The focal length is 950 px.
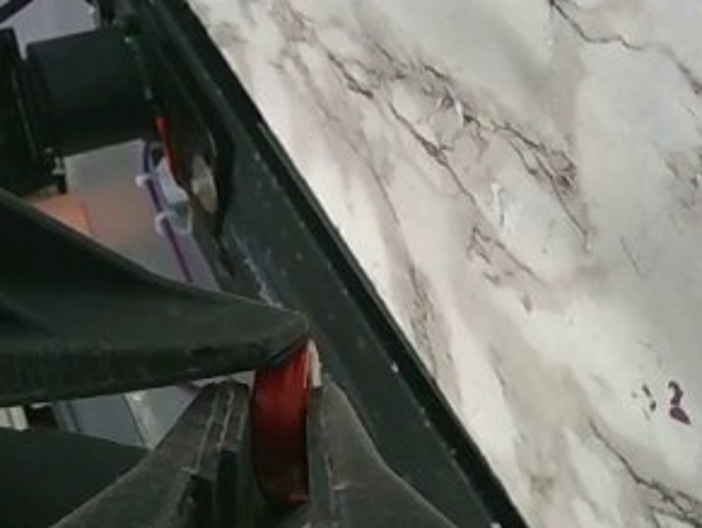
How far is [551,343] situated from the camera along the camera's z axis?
0.809ft

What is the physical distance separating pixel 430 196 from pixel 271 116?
121 millimetres

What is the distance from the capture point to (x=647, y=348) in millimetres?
212

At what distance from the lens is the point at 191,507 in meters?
0.093

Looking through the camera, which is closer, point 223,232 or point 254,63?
point 254,63

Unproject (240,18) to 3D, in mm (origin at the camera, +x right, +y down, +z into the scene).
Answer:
(-45, -100, 385)

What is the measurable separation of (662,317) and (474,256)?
0.074 meters

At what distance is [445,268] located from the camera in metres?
0.288

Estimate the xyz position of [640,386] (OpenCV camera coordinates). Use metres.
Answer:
(0.066, 0.028, 0.218)

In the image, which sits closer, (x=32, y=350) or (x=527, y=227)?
(x=32, y=350)

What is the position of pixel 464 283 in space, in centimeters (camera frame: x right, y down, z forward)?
(3.3, 0.6, 27.9)

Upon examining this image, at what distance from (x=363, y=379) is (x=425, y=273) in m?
0.091

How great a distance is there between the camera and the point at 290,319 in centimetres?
14.5

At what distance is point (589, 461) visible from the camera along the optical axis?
246 millimetres

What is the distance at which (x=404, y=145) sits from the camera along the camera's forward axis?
287 mm

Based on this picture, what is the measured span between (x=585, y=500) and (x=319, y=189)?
0.158m

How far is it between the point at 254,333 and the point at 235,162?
0.312 metres

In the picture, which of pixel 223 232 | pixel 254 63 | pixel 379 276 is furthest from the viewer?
pixel 223 232

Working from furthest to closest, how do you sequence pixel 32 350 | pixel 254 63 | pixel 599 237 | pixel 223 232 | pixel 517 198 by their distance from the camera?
pixel 223 232
pixel 254 63
pixel 517 198
pixel 599 237
pixel 32 350

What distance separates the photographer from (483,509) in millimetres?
318

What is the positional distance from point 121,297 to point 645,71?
0.110m

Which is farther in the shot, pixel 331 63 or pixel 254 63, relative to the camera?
pixel 254 63

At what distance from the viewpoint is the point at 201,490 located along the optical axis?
98mm
